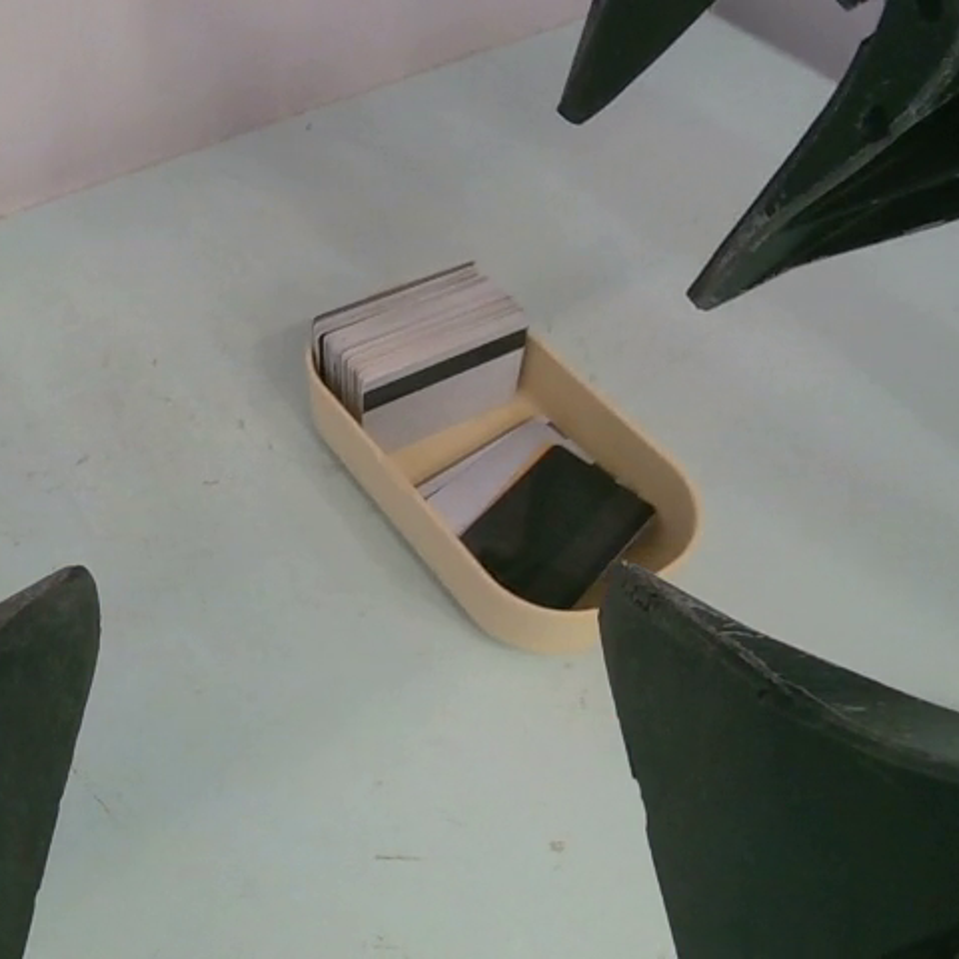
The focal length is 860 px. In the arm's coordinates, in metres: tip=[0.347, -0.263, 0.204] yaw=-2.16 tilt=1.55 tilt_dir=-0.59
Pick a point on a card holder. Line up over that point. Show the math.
Card holder: pixel (532, 628)
Spot straight below the gripper: (344, 872)
Error right in the picture ≈ 0.071 m
Error up in the picture ≈ 0.080 m
Picture right, in the arm's axes = (cos(yaw), sin(yaw)) = (cos(-2.16), sin(-2.16)) = (-0.556, -0.831)
Picture up, in the arm's axes = (-sin(yaw), cos(yaw)) = (0.831, -0.556)
Move = error right * picture right + error up * picture up = 0.071 * (-0.556, -0.831) + 0.080 * (0.831, -0.556) = (0.027, -0.103) m
Goal = tip + move = (0.347, -0.263) + (0.027, -0.103) = (0.374, -0.366) m
Length of the move = sqrt(0.027^2 + (-0.103)^2) = 0.106 m
Lined up to begin with (within 0.02 m)? 0.106 >= 0.02, so no
